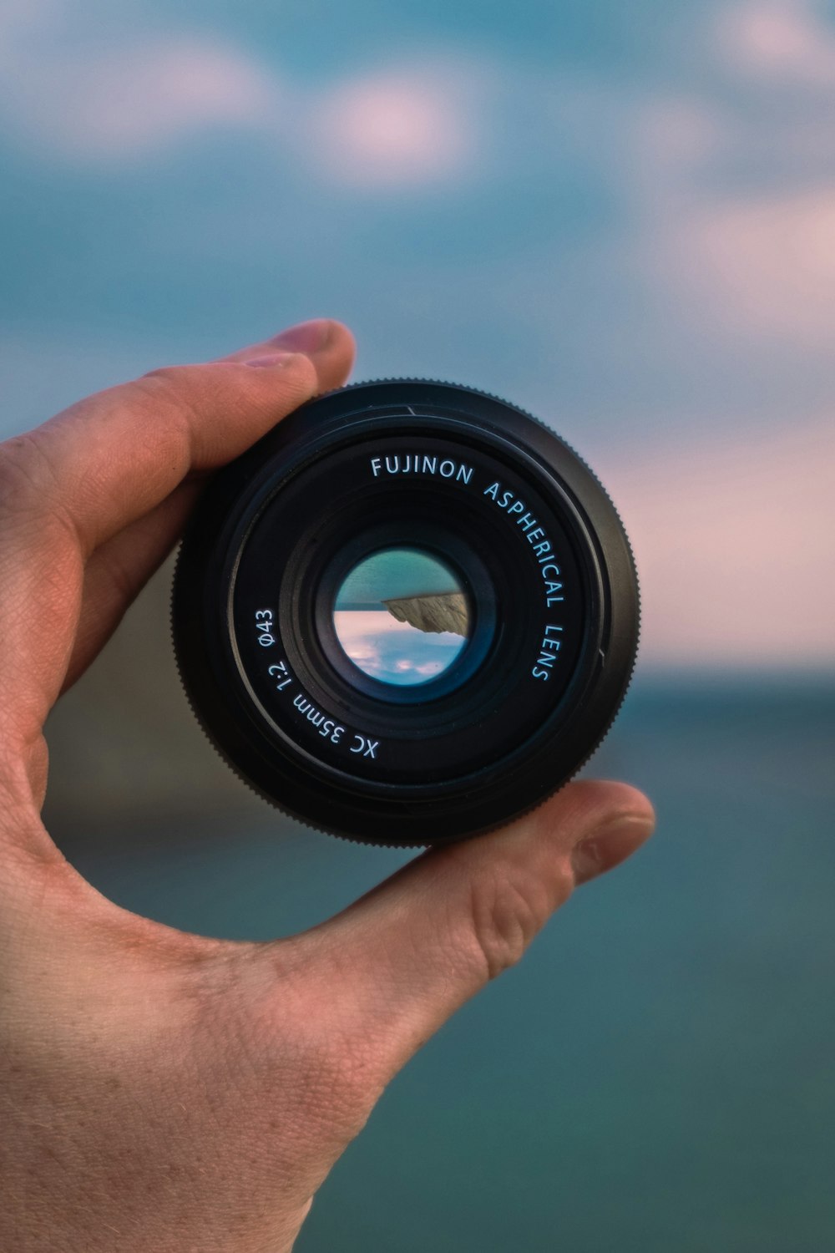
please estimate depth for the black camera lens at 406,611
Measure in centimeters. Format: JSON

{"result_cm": 22.6}

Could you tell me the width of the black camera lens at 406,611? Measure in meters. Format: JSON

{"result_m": 0.059}

